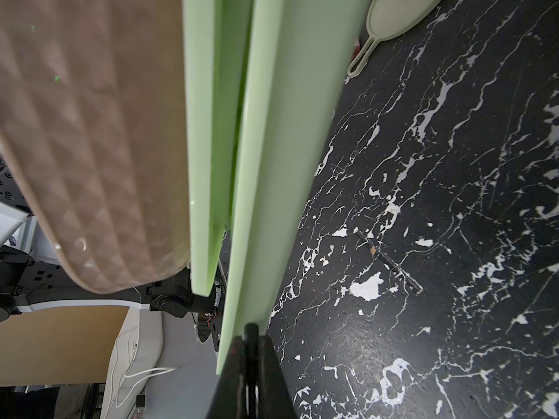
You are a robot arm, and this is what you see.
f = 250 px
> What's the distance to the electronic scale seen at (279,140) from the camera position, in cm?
About 5.6cm
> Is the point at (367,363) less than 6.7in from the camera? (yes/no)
No
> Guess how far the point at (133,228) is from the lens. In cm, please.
About 7.1cm
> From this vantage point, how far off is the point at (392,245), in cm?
About 27.7cm
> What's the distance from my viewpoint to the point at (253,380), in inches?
About 2.8in
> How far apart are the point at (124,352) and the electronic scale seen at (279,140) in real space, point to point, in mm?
About 941mm
